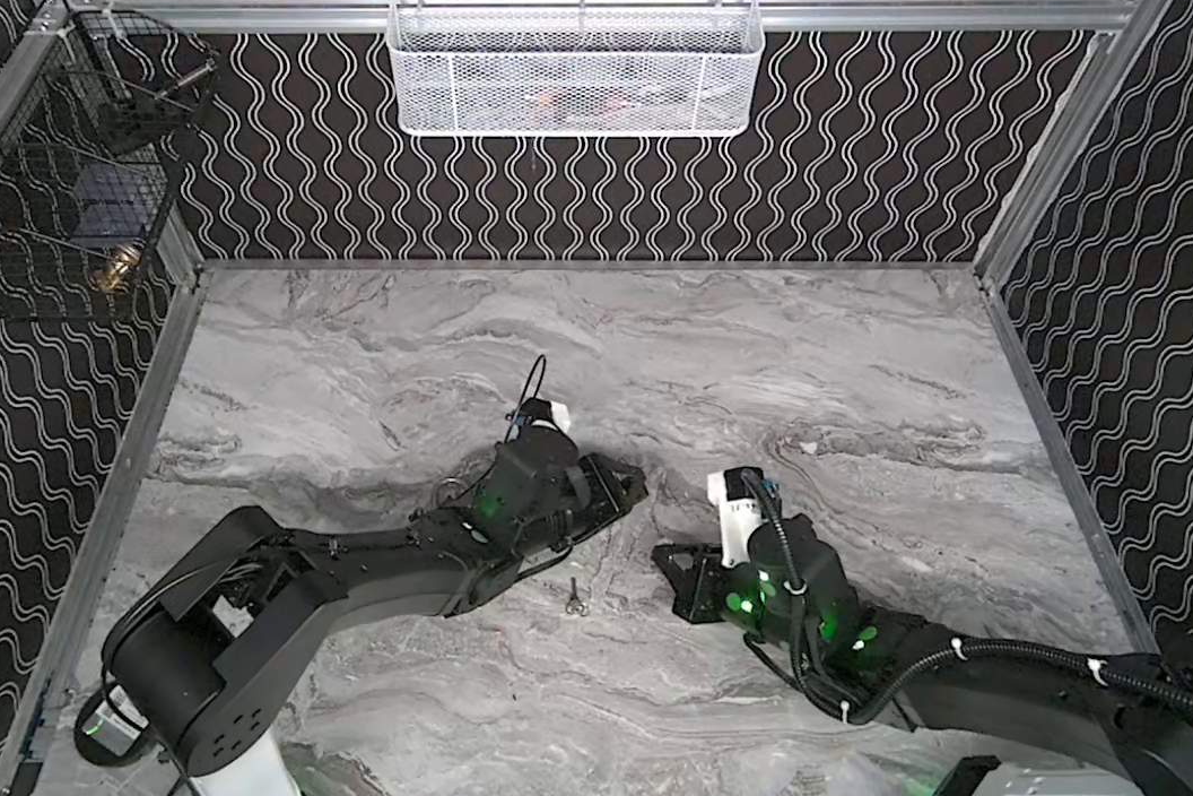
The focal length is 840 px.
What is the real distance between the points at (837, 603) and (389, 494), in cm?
53.0
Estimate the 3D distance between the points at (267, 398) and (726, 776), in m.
0.697
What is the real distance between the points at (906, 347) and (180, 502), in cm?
95.8
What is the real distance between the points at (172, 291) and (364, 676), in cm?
68.7
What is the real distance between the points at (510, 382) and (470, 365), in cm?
5.9
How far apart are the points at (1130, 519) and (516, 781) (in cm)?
75.5
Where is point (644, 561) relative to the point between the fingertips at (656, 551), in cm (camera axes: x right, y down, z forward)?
-0.4, 3.0, 7.8
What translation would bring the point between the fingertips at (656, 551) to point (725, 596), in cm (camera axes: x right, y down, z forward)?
4.8, 1.6, -10.7
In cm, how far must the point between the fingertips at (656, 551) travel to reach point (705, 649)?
12.2
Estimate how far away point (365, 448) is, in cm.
104.1
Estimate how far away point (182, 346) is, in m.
1.152
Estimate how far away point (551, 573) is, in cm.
93.2
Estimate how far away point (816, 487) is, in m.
1.005
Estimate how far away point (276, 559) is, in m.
0.520
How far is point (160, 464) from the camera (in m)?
1.023
